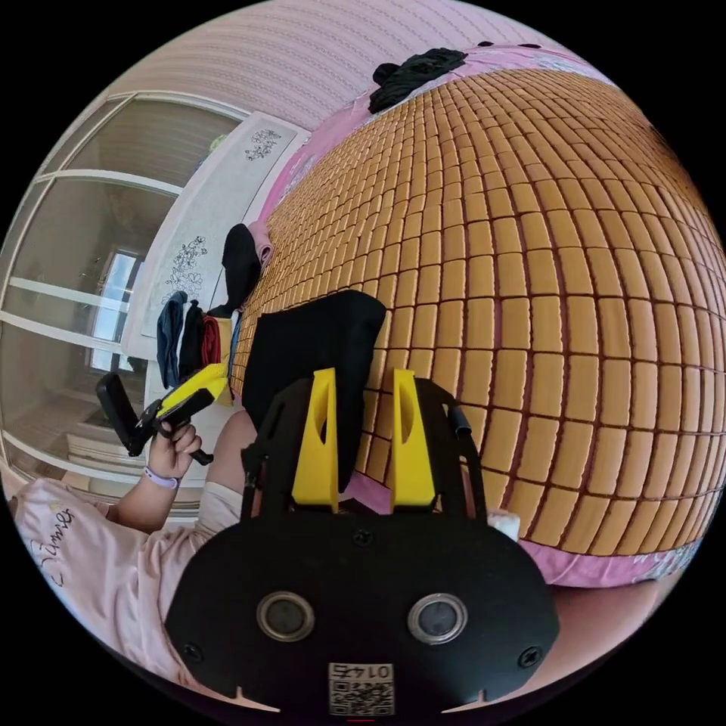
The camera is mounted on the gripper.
Along the camera's viewing axis, the surface at column 546, row 449 is 3.6 inches out.
Between the surface at column 463, row 223 and the surface at column 308, row 268, the distance is 10.5 inches.
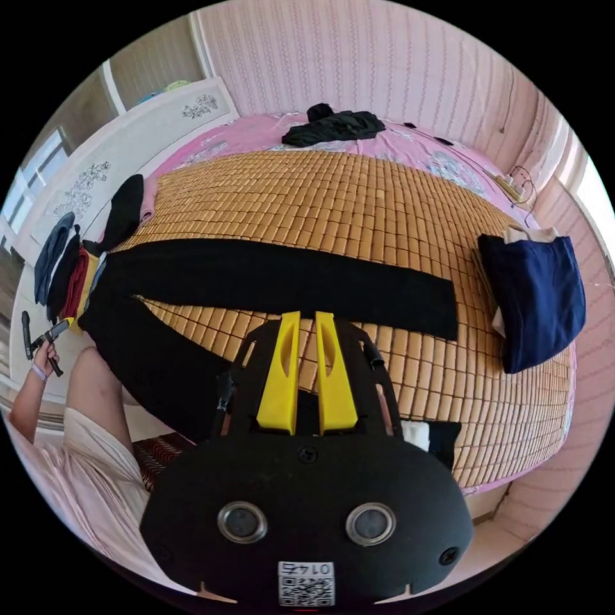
Along the camera's viewing axis, the surface at column 300, row 418 is 8.6 inches out.
Between the surface at column 300, row 418 and the surface at column 415, row 369, the distance is 6.8 inches.
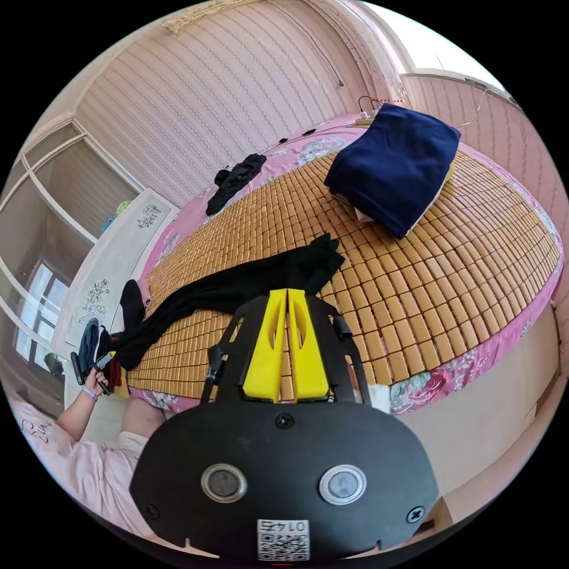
Along the camera's viewing axis, the surface at column 346, row 290 is 10.4 inches out.
Between the surface at column 149, row 245 and the surface at column 399, row 400, the distance is 74.0 inches.
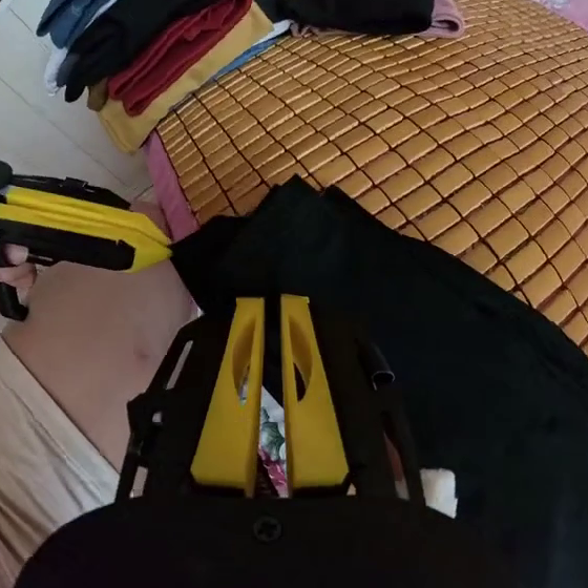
Along the camera's viewing axis, the surface at column 403, row 279 is 8.2 inches out.
Between the surface at column 4, row 355 and the surface at column 471, row 373, the distance is 14.3 inches.
